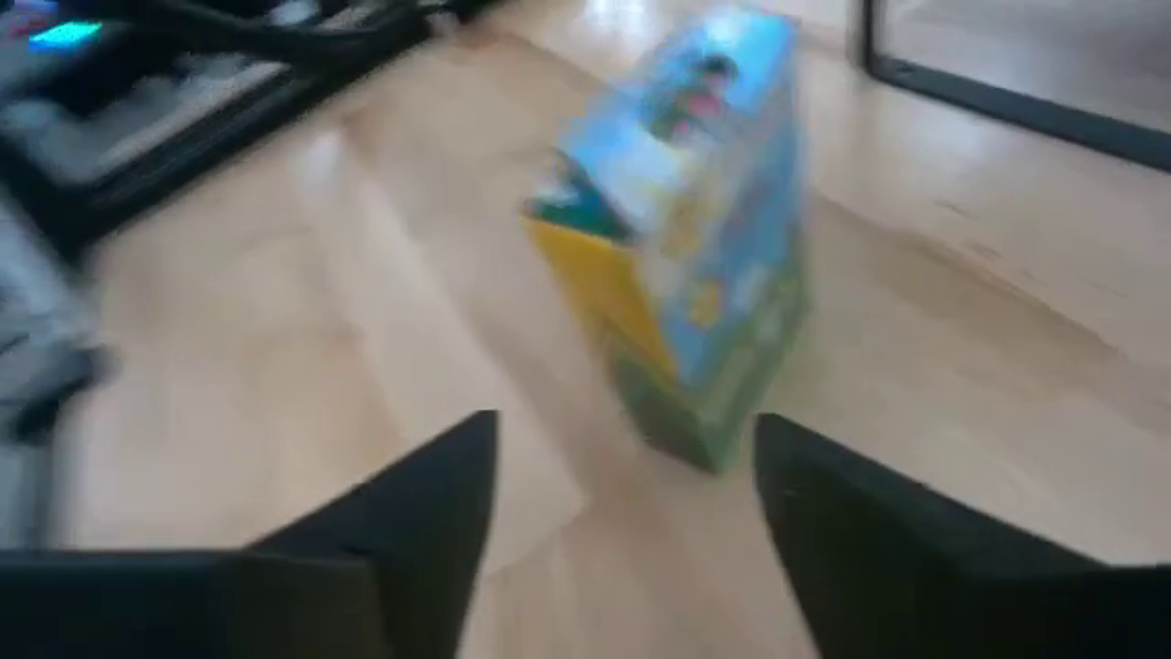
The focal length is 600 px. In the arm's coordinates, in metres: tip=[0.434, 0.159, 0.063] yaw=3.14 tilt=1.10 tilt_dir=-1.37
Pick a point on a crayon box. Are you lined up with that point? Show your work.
Crayon box: at (687, 248)
Going straight down, the gripper lands at: (715, 562)
Gap right in the picture ≈ 0.015 m (as if seen from straight overhead; perspective puts the point's pixel left of the landing spot)
Gap up in the picture ≈ 0.035 m
Picture right, in the arm's axes = (cos(yaw), sin(yaw)) = (cos(3.14), sin(3.14)) = (-1.000, 0.002)
Picture up, in the arm's axes = (-sin(yaw), cos(yaw)) = (-0.002, -1.000)
Move = gap right * picture right + gap up * picture up = 0.015 * (-1.000, 0.002) + 0.035 * (-0.002, -1.000) = (-0.015, -0.035) m
New position = tip + move = (0.434, 0.159) + (-0.015, -0.035) = (0.419, 0.124) m
Length of the move = sqrt((-0.015)^2 + (-0.035)^2) = 0.038 m
Lined up (within 0.02 m)? 0.038 >= 0.02, so no
